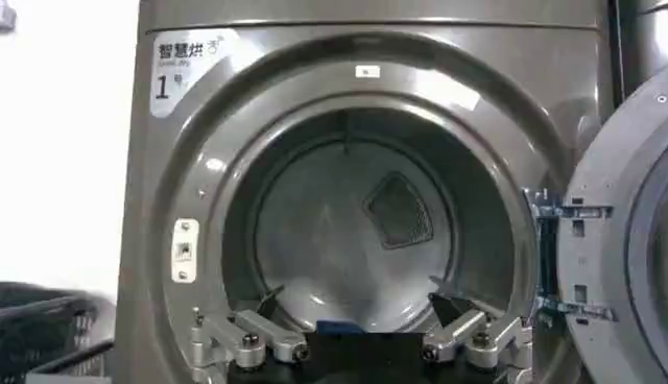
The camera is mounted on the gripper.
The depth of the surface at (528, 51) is 8 in.
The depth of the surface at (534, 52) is 8 in.
